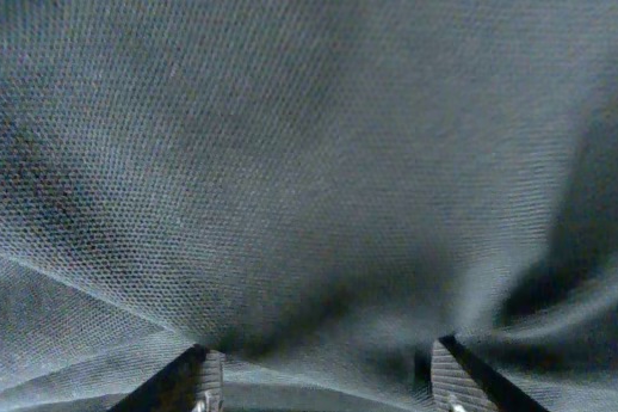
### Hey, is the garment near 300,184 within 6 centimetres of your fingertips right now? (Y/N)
Y.

